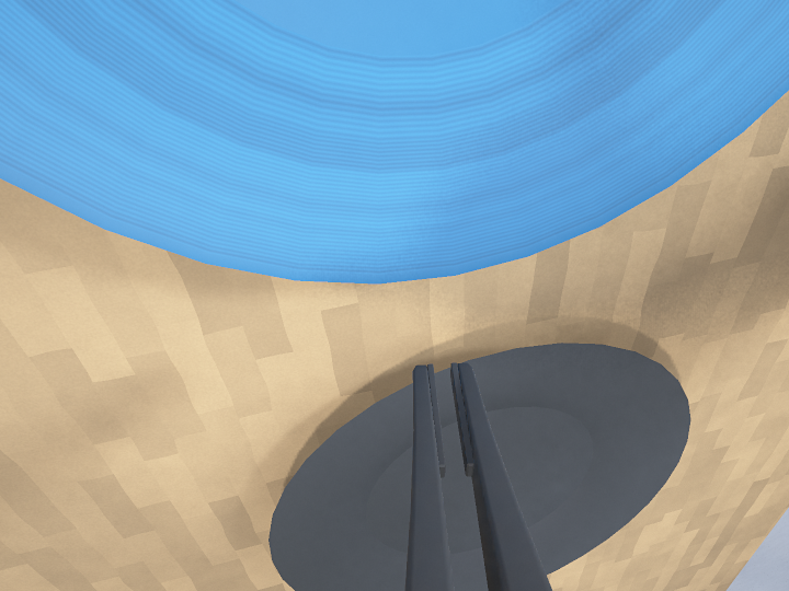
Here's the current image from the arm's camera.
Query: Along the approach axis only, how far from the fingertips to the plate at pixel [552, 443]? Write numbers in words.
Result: Two inches
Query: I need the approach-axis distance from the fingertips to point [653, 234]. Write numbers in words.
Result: Three inches
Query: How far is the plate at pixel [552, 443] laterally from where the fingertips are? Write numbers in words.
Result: Right by three inches
